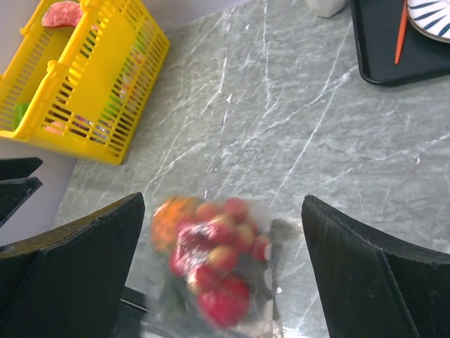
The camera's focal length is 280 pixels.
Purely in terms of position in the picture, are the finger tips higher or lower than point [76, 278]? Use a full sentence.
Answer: The finger tips are higher in the picture.
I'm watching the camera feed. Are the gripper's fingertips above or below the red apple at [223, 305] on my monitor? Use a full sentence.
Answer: In the camera image, the gripper's fingertips are above the red apple at [223, 305].
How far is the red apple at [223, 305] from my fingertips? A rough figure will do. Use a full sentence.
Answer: The straight-line distance between the gripper tips and the red apple at [223, 305] is 26 centimetres.
